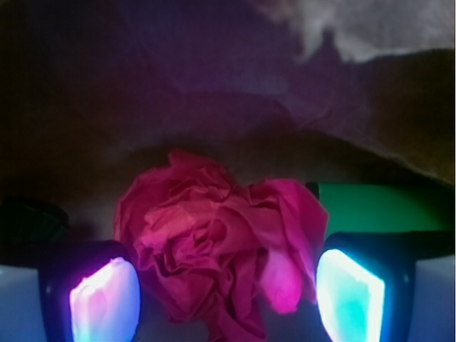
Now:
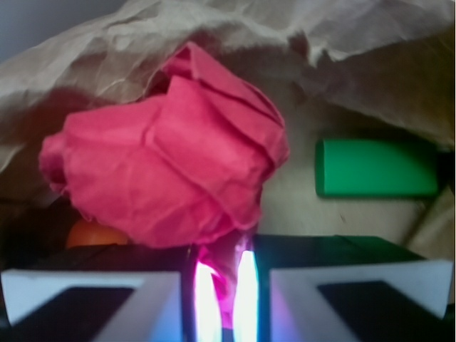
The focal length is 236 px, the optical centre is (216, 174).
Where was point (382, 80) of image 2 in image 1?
[418, 110]
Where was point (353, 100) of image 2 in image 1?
[368, 136]
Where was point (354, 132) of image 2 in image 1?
[355, 171]
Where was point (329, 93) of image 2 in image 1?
[331, 123]
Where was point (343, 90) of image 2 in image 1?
[353, 121]
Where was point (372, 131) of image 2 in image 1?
[379, 170]
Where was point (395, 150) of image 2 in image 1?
[408, 199]
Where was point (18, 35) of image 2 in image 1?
out of view
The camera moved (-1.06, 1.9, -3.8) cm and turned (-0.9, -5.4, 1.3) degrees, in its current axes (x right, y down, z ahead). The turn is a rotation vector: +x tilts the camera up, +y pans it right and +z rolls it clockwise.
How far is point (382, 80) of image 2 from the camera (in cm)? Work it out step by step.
Same point in image 1: (418, 110)
Lens distortion: too large to triangulate
Depth ≈ 8.6 cm
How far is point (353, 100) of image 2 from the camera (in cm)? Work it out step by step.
Same point in image 1: (368, 136)
Lens distortion: too large to triangulate
Depth ≈ 9.7 cm
